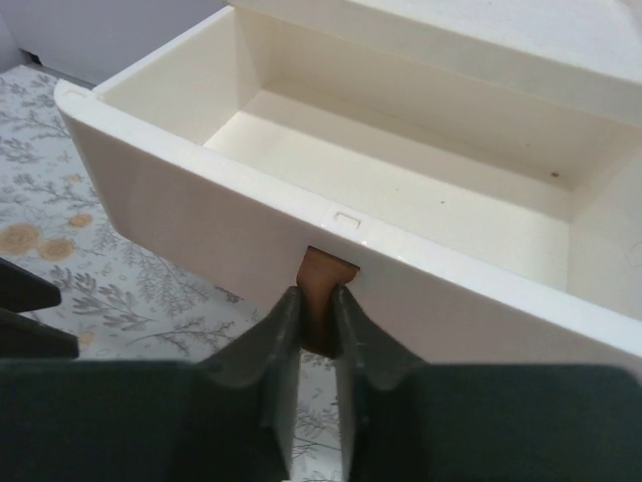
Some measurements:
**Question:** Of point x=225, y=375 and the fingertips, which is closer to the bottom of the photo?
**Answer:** point x=225, y=375

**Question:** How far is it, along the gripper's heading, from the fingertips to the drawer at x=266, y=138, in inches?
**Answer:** 5.4 inches

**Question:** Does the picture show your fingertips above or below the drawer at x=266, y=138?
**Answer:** below

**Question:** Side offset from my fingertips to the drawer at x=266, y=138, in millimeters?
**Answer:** 35 millimeters to the left

